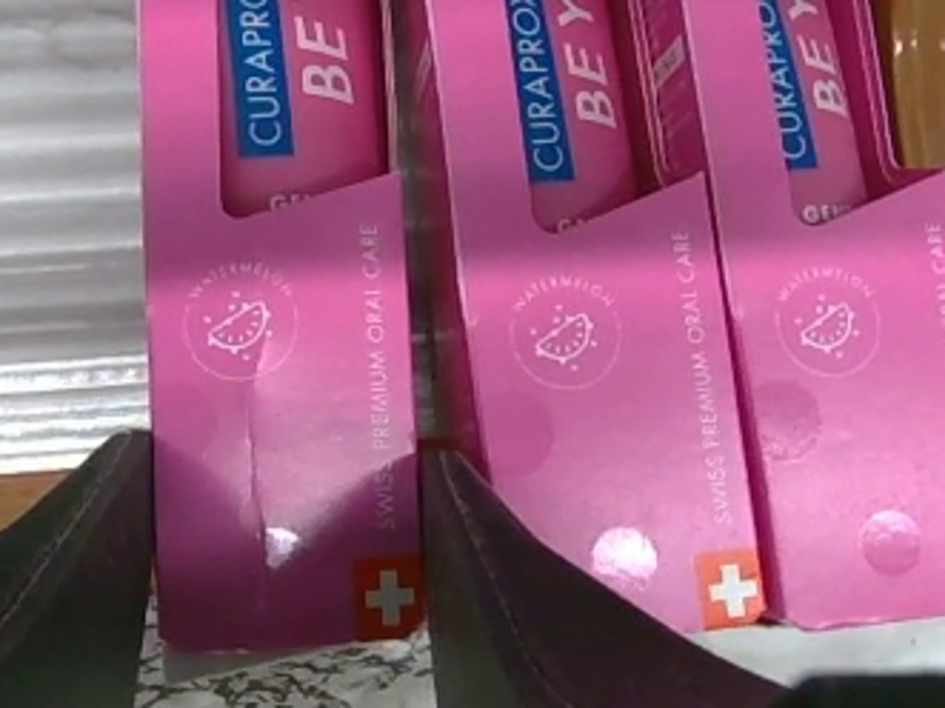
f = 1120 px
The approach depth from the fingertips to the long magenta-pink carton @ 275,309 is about 0.008 m.
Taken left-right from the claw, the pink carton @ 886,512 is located 0.081 m right.
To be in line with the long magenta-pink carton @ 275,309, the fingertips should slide 0.002 m left.
